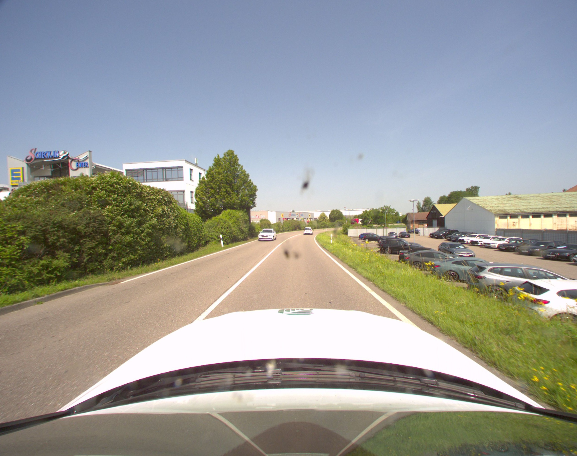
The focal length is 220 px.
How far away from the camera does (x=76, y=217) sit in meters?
6.58

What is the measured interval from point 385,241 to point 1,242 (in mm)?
27374

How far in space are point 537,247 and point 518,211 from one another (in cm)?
1676

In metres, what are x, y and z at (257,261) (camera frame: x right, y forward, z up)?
(-1.63, 10.15, -1.60)

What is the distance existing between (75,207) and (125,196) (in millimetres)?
1470

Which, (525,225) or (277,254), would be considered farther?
(525,225)

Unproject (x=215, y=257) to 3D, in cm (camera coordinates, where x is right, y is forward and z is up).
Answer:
(-416, 1169, -164)

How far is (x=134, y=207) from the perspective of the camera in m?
8.07

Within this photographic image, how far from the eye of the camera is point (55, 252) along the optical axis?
6111mm

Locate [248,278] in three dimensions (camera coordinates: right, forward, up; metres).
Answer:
(-1.36, 6.71, -1.59)

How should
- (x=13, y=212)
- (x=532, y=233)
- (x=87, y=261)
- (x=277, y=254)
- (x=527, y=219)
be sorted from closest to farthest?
(x=13, y=212) → (x=87, y=261) → (x=277, y=254) → (x=532, y=233) → (x=527, y=219)

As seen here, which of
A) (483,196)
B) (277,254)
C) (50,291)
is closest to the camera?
(50,291)

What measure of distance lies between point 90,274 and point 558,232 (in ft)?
144

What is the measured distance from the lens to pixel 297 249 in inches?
619

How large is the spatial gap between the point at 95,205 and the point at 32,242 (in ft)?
7.20

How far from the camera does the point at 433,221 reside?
63.3 meters

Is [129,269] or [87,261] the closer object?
[87,261]

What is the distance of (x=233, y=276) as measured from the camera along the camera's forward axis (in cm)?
692

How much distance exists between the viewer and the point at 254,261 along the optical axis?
10095mm

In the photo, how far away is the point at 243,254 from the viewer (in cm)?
1302

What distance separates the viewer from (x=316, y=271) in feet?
25.1

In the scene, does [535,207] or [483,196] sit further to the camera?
[483,196]

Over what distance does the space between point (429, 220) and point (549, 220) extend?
34205 millimetres
